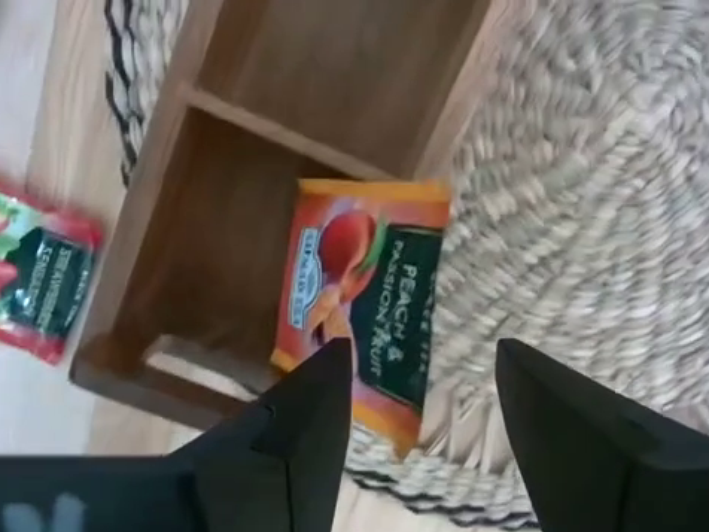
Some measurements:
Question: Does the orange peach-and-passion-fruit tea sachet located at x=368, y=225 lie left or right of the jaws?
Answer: left

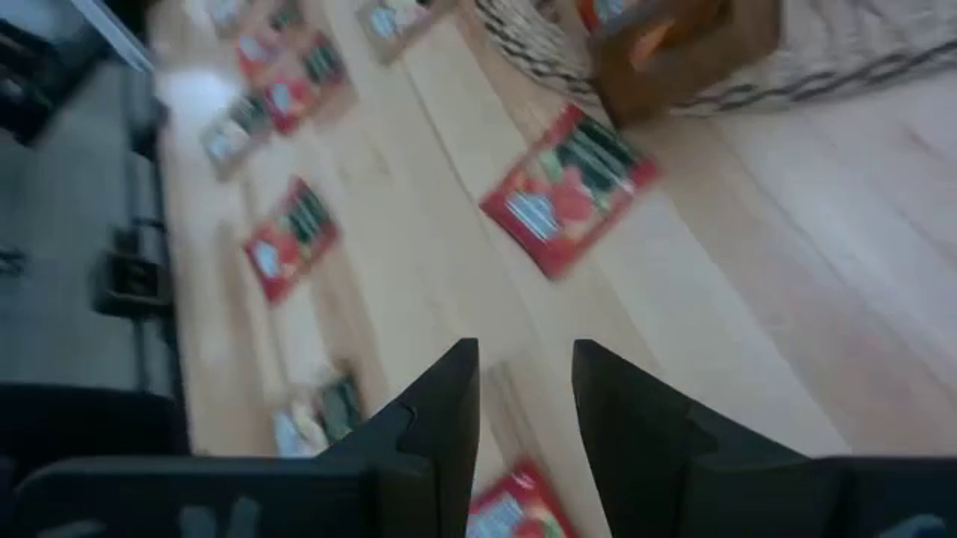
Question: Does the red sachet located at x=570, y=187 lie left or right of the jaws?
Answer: right

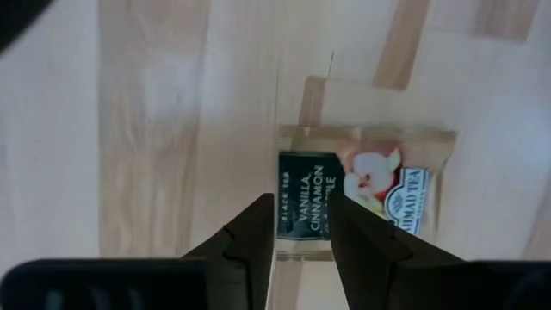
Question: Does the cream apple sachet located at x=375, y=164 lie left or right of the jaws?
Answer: right

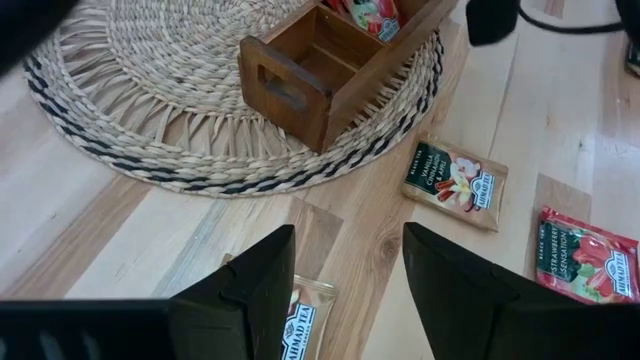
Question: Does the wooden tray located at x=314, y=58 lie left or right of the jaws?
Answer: left

